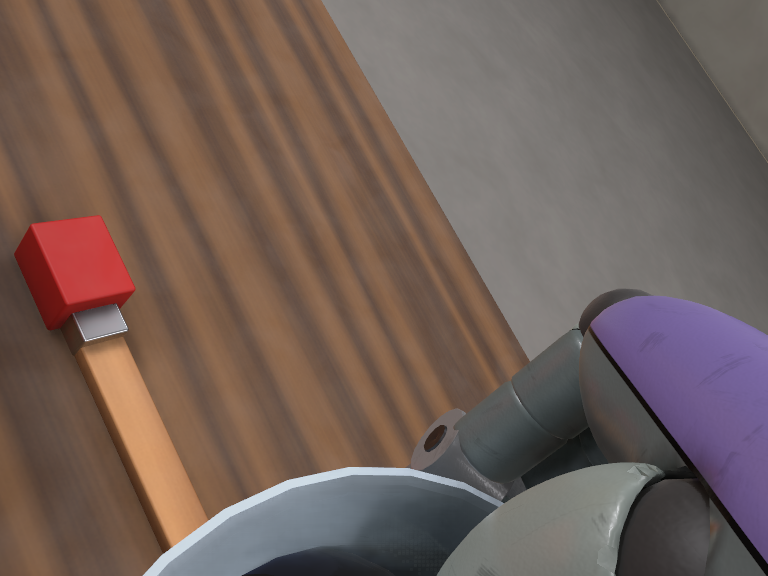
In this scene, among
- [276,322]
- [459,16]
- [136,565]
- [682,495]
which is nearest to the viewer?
[682,495]

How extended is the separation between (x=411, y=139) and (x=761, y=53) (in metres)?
3.747

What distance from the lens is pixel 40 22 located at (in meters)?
0.550

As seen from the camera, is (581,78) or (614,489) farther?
(581,78)

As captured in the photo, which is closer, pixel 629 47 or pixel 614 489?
pixel 614 489

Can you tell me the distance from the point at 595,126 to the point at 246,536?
139.12 inches

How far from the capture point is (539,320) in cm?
231.4

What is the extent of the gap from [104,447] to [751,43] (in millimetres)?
5560

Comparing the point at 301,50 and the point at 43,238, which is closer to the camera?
the point at 43,238

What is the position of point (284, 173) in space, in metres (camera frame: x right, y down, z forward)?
(-0.087, -0.100, 0.639)

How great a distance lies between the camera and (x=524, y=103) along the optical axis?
3.030 metres

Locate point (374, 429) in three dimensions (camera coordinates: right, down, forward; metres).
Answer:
(-0.007, 0.108, 0.562)

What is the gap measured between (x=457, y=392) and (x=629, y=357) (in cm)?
54.5

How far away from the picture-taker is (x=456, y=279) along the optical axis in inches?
28.40

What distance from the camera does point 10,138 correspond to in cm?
48.6

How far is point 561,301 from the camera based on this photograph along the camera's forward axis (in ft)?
8.049

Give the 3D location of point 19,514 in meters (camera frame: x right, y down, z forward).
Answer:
(-0.190, 0.118, 0.382)

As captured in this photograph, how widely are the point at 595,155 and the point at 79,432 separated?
309.2 centimetres

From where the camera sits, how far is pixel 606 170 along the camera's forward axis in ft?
10.589

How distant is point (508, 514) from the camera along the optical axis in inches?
3.55

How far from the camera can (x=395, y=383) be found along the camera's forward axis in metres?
0.600

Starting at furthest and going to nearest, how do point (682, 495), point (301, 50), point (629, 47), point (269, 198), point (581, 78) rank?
point (629, 47)
point (581, 78)
point (301, 50)
point (269, 198)
point (682, 495)

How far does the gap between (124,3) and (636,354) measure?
24.57 inches
